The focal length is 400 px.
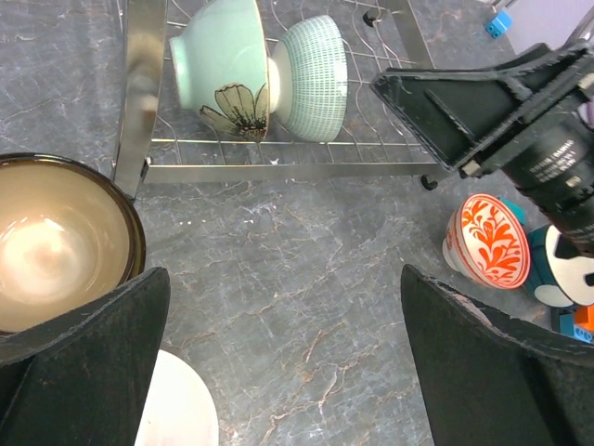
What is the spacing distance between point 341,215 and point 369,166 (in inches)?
3.04

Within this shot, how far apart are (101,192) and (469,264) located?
37.0cm

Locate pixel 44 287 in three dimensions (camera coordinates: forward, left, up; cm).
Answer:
(27.0, 17.4, -4.4)

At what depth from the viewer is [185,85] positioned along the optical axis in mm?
301

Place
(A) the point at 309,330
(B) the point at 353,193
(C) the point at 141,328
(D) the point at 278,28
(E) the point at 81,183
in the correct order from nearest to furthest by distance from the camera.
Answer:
(C) the point at 141,328, (E) the point at 81,183, (A) the point at 309,330, (B) the point at 353,193, (D) the point at 278,28

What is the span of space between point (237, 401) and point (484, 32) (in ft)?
2.553

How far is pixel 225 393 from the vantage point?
12.81 inches

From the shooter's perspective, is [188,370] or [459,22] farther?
[459,22]

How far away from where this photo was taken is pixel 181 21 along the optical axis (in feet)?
1.410

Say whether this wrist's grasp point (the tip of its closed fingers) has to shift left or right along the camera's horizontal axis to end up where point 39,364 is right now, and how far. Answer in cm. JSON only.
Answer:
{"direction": "left", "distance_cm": 4.1}

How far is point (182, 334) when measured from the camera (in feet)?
1.065

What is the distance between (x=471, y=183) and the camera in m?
0.579

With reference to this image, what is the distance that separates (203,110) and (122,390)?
9.66 inches

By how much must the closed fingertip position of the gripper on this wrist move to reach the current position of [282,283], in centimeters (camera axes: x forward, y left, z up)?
(23.3, 0.9, -3.9)

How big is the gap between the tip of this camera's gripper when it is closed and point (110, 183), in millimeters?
177

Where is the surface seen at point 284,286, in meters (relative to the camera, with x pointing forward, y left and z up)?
(0.383, 0.012, -0.061)

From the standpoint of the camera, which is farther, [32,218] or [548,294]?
[548,294]

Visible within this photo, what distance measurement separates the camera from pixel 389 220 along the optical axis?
1.562ft

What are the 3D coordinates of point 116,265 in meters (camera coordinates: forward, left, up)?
(0.261, 0.119, -0.028)

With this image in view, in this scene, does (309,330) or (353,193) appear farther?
(353,193)

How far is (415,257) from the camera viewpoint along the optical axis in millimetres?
477

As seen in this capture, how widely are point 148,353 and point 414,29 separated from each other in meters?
0.667

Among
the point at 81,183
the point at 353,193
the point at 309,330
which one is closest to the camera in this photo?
the point at 81,183

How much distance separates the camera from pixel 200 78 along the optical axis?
0.294 m

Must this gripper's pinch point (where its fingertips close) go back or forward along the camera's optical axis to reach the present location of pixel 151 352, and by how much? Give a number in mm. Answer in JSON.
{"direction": "back", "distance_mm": 23}

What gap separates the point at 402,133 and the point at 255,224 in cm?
26.7

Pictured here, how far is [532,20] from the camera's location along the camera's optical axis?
79.7cm
